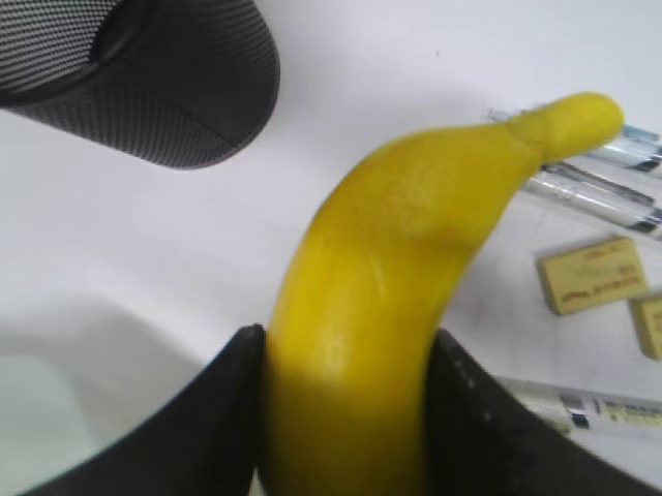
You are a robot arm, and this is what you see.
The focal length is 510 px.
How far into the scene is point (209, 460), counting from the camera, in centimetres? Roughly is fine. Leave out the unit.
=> 7
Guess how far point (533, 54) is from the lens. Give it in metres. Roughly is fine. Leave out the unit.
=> 0.19
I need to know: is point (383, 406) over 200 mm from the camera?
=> No.
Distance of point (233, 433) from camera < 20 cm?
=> Yes.
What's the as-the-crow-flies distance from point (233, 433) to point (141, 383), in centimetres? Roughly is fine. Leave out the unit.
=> 14
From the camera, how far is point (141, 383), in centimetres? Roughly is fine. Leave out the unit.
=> 21
